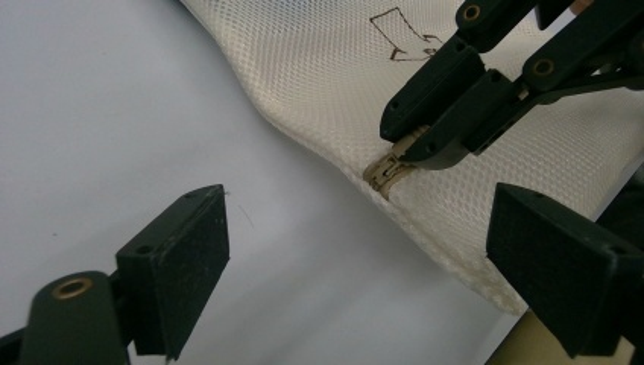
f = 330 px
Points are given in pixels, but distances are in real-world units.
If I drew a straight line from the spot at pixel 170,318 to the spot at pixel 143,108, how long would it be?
~155 millimetres
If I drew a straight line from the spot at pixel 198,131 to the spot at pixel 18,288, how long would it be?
~102 millimetres
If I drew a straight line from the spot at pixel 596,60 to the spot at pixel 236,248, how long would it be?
~146 millimetres
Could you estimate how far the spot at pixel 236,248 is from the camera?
~152 millimetres
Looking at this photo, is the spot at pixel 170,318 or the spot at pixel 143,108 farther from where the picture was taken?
The spot at pixel 143,108
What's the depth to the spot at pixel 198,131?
~184 millimetres
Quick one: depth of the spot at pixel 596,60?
~91 millimetres
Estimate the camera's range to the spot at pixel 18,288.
~130 millimetres
